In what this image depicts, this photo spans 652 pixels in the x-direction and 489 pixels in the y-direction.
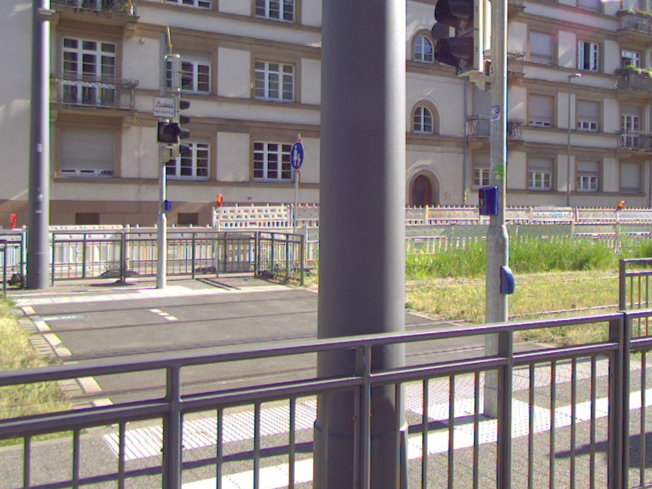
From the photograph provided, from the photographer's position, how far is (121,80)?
23.9m

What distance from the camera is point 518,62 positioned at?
109 ft

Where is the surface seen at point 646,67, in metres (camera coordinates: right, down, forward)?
(18.15, -9.59, 36.91)

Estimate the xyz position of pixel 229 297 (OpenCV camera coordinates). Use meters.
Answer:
(-1.52, 0.80, 10.62)

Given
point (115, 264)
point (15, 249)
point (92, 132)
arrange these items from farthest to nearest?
point (92, 132) → point (115, 264) → point (15, 249)

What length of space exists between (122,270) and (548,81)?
2672 cm

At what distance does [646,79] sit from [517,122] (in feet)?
33.1

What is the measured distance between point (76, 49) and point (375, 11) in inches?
921

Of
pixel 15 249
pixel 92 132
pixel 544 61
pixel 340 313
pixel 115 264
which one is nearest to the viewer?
pixel 340 313

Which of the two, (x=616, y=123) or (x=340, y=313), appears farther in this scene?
(x=616, y=123)

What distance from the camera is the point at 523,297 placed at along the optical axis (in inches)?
423

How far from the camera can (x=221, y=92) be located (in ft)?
84.0

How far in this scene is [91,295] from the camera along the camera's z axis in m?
10.7

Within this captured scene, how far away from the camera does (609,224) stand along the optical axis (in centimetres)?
2059

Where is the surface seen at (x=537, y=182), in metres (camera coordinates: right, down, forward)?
(11.09, -3.11, 34.64)

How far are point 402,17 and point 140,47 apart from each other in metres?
23.5

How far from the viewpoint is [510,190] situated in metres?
33.5

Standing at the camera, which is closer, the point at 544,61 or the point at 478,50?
the point at 478,50

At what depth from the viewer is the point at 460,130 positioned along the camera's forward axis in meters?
31.6

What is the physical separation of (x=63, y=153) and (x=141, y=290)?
13.9 m

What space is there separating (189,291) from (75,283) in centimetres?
238

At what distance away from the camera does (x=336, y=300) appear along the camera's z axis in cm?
1036

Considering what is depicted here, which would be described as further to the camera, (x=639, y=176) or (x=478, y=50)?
(x=639, y=176)
